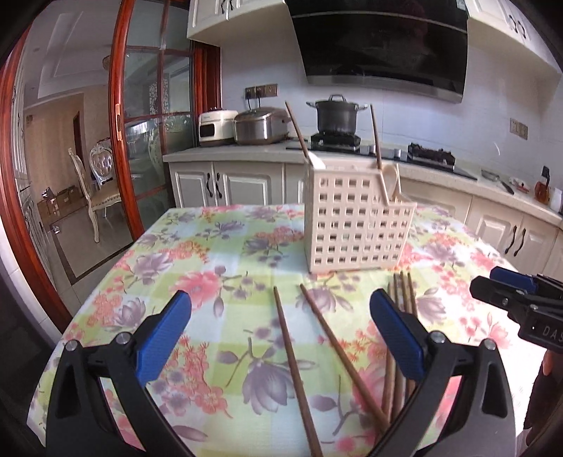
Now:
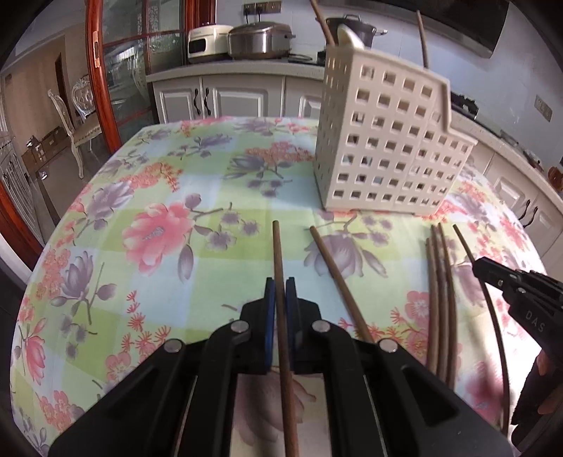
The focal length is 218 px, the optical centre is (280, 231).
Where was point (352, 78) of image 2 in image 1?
[315, 188]
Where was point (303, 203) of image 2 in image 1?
[296, 269]
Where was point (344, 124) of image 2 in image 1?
[314, 216]
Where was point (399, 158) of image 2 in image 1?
[355, 231]
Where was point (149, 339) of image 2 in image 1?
[193, 350]
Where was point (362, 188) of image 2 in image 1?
[334, 255]
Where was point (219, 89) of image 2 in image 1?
[229, 174]
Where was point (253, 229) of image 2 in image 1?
[262, 287]
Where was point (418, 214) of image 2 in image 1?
[383, 267]
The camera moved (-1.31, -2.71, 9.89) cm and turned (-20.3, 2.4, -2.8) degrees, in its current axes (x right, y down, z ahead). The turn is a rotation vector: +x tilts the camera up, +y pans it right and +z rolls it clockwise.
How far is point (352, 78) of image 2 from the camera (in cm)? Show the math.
In image 1: (315, 188)
Lens distortion: too large to triangulate
Estimated depth ≈ 11.0 cm
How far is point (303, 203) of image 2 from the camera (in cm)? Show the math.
In image 1: (296, 269)
Lens distortion: small
Corrected for the turn = (296, 269) rotated by (20.3, -2.4, 2.8) degrees = (287, 191)
Parallax in x = 287 - 303 = -16 px
Pixels from centre = 287 - 280 = 7 px
Depth = (focal length × move right - pixels from centre × move ahead) / parallax = (218 × (-1.31) - 7 × 9.89) / (-16) = (-285.58 - 69.23) / (-16) = -354.81 / (-16) = 22.2 cm
